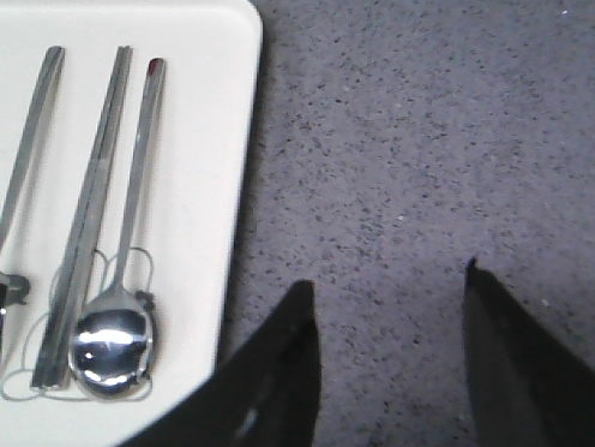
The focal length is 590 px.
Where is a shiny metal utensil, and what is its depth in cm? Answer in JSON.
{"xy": [49, 375], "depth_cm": 26.6}
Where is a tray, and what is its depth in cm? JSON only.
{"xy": [204, 31], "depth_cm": 35.5}
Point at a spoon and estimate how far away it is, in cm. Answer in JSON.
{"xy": [113, 338], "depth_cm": 26.6}
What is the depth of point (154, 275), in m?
0.29
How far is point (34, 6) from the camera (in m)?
0.36
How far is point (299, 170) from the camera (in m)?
0.32
